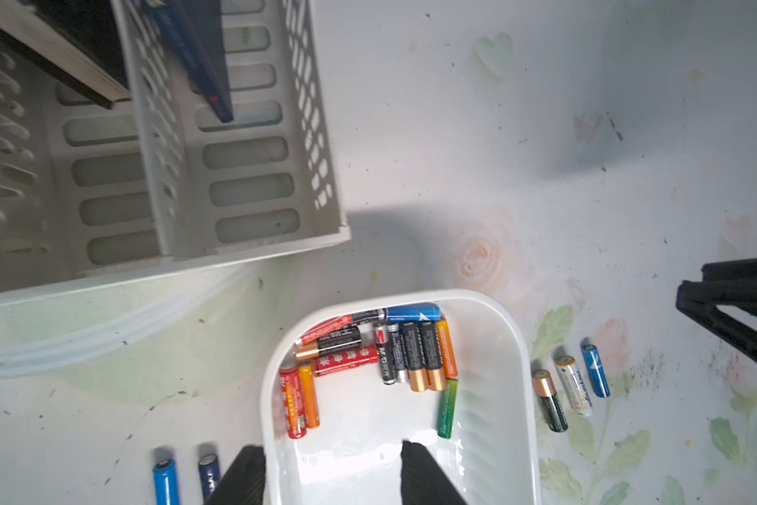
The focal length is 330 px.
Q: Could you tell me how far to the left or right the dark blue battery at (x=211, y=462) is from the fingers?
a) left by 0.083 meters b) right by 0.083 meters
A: a
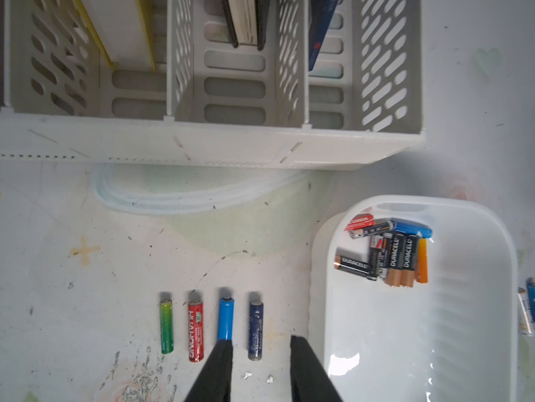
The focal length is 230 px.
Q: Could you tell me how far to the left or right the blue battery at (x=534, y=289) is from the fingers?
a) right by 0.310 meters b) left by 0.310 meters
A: a
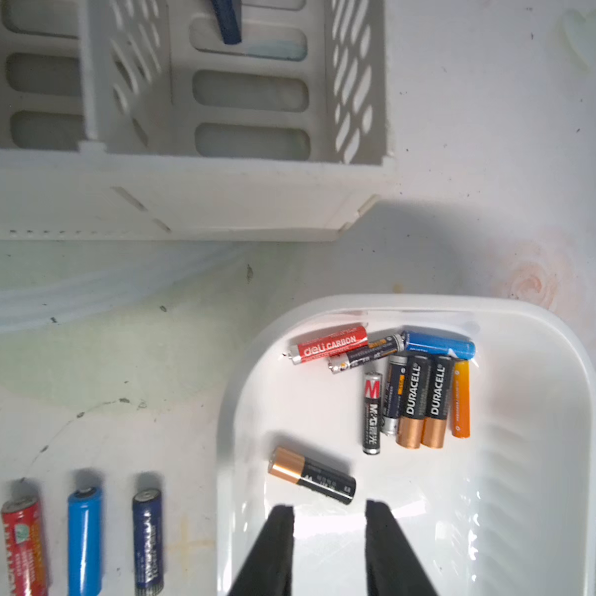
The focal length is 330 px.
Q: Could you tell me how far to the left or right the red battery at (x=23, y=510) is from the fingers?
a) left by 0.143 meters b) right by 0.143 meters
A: a
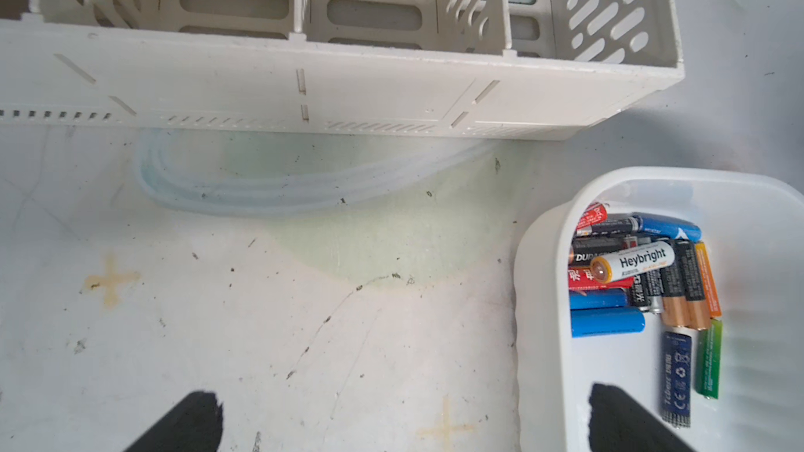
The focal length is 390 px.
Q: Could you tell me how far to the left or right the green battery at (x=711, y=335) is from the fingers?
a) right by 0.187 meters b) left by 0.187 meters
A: a
